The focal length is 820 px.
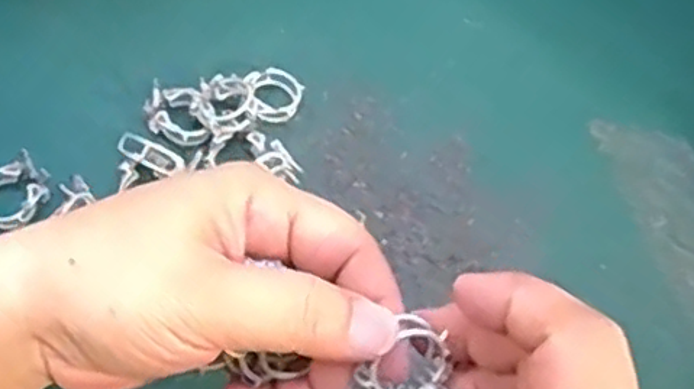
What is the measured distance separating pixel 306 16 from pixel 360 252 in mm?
200

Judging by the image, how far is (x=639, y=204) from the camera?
384mm

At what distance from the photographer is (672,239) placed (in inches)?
14.91

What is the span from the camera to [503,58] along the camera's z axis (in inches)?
16.33

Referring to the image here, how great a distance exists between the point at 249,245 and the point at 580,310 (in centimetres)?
8.8

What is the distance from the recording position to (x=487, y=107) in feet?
1.314

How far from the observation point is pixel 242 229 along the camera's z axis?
0.750 ft

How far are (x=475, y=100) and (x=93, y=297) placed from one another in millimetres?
242

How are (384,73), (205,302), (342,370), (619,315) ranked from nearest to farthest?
(205,302) → (342,370) → (619,315) → (384,73)

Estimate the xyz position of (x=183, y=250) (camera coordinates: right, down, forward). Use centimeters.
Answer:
(-4.3, 1.5, 21.2)

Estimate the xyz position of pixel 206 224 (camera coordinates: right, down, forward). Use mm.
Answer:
(-38, 8, 221)

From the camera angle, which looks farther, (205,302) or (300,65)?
(300,65)

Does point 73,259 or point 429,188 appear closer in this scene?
point 73,259

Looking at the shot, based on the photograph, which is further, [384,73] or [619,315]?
[384,73]

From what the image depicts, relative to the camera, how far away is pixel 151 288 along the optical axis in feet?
0.679

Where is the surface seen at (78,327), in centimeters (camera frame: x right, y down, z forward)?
(-7.0, 3.5, 20.5)

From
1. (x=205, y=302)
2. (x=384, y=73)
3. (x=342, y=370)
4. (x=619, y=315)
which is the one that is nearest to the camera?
(x=205, y=302)

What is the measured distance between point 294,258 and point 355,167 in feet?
0.455

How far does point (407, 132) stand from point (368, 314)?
6.98 inches

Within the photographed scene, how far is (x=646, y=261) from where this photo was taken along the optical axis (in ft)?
1.219

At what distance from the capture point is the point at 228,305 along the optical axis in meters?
0.207

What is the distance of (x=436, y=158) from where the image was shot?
382 mm

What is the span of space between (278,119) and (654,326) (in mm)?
179
